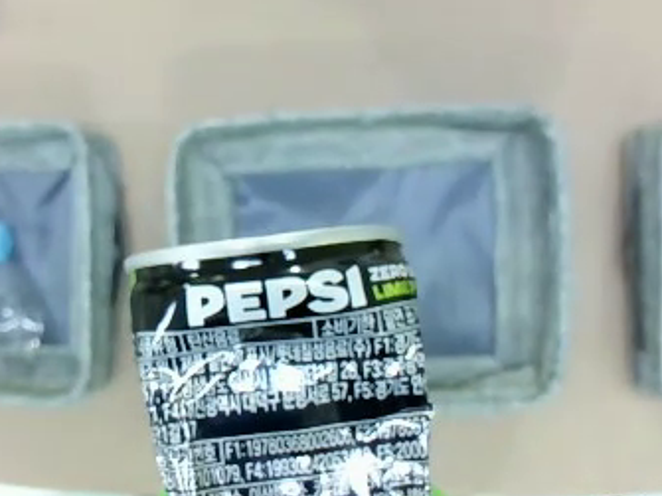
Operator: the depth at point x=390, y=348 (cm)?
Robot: The depth is 10.6 centimeters.
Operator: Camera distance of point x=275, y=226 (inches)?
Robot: Roughly 23.0 inches.
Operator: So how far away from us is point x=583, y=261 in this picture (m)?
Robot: 0.587 meters, roughly.
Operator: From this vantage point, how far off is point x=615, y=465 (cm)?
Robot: It's about 59.3 centimeters away.
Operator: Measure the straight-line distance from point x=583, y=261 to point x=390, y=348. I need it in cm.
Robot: Roughly 52.3 centimeters.
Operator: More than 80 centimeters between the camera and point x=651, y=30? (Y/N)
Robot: N.
